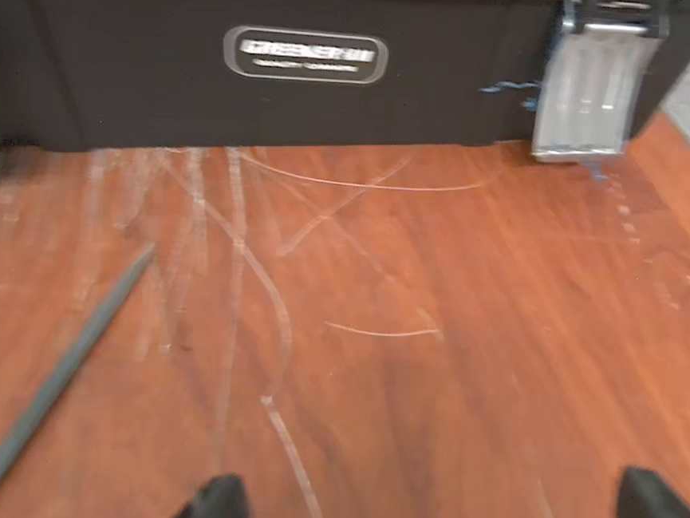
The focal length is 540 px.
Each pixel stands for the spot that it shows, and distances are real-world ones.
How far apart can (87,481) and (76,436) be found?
1.4cm

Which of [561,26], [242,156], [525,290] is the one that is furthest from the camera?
[242,156]

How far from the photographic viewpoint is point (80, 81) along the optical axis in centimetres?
21.4

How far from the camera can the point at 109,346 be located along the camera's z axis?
0.201 metres

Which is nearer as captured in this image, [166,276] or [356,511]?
[356,511]

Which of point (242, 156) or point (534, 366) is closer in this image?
point (534, 366)

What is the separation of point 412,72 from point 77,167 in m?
0.142

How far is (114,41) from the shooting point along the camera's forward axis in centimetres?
20.1

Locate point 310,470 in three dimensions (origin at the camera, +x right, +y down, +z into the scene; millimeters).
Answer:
(-9, 62, 184)

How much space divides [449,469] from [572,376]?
6.4 cm

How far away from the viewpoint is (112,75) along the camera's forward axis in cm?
21.4

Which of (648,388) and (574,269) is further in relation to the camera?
(574,269)

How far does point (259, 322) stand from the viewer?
0.210 meters

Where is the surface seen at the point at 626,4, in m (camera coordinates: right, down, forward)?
(0.113, -0.096, 0.193)

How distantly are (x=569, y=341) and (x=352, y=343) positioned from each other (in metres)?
0.091

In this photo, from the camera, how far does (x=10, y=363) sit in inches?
7.74

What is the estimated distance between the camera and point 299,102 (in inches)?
9.25

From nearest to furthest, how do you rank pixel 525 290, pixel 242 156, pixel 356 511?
pixel 356 511 < pixel 525 290 < pixel 242 156

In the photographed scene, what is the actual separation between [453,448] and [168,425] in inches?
3.68

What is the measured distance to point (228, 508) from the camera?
0.335ft

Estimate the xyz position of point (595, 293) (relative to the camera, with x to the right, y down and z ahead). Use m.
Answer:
(0.115, 0.015, 0.233)

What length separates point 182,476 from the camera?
0.593ft

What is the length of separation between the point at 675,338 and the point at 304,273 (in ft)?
0.544
